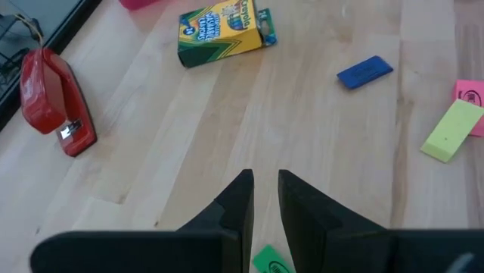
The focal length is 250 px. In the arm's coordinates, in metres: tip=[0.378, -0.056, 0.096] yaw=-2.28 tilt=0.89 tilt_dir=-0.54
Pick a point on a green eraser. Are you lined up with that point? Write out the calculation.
Green eraser: at (273, 261)
Going straight down, the gripper lands at: (283, 224)
Error right in the image ~ -0.009 m
Error up in the image ~ -0.026 m
Image right, in the arm's axes = (cos(yaw), sin(yaw)) = (cos(-2.28), sin(-2.28)) = (-0.651, -0.759)
Image up, in the arm's axes = (-sin(yaw), cos(yaw)) = (0.759, -0.651)
Move = error right * image right + error up * image up = -0.009 * (-0.651, -0.759) + (-0.026) * (0.759, -0.651) = (-0.014, 0.024) m
New position = tip + move = (0.378, -0.056) + (-0.014, 0.024) = (0.364, -0.032) m
Distance to move = sqrt((-0.014)**2 + 0.024**2) = 0.028 m
Lined up (within 0.02 m)? 0.028 >= 0.02, so no
